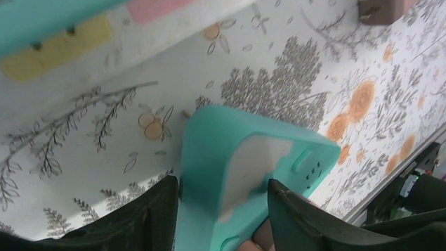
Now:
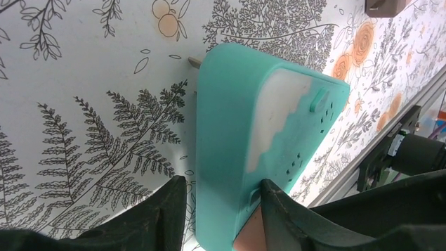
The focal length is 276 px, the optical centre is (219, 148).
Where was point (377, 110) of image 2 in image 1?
[385, 154]
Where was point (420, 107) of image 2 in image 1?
[439, 145]
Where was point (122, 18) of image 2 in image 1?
[112, 134]
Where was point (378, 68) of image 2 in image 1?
[383, 118]
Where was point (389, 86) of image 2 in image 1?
[398, 131]
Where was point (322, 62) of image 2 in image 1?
[315, 126]
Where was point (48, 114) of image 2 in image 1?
[51, 215]
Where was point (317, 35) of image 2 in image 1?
[307, 105]
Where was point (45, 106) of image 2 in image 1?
[49, 209]
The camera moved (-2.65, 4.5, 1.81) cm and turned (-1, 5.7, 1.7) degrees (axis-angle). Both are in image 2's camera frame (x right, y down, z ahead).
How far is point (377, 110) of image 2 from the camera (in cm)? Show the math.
In image 1: (385, 154)
Lens distortion: small
With the camera's turn undone = (385, 154) rotated by (1, -5.7, -1.7) degrees = (350, 145)
Shift in y = 145 − 110 = 35 px
Pixels from centre = 145 − 148 = -3 px
Depth = (focal length × move down − pixels from centre × move ahead) ÷ shift = (276 × 4.5 − (-3) × 1.81) ÷ 35 = (1242 − (-5.43)) ÷ 35 = 1247.43 ÷ 35 = 35.6 cm
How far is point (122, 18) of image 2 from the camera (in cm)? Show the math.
In image 1: (112, 134)
Lens distortion: small
With the camera's turn undone = (112, 134) rotated by (1, -5.7, -1.7) degrees = (78, 132)
Shift in y = 132 − 18 = 114 px
Pixels from centre = 132 − 148 = -16 px
Depth = (focal length × move down − pixels from centre × move ahead) ÷ shift = (276 × 4.5 − (-16) × 1.81) ÷ 114 = (1242 − (-28.96)) ÷ 114 = 1270.96 ÷ 114 = 11.1 cm
